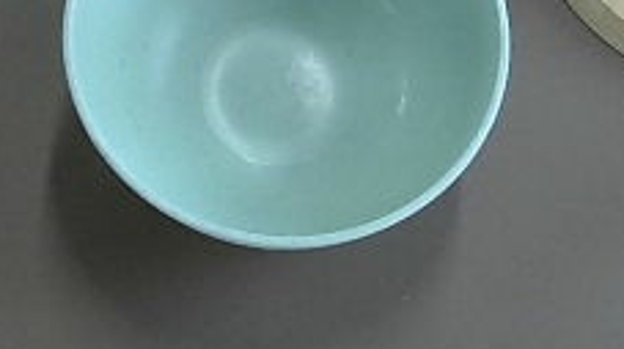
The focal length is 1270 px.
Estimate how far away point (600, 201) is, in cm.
42.5
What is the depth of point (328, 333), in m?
0.405
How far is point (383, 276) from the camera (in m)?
0.412
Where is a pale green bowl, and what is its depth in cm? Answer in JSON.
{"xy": [287, 31], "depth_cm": 42.8}
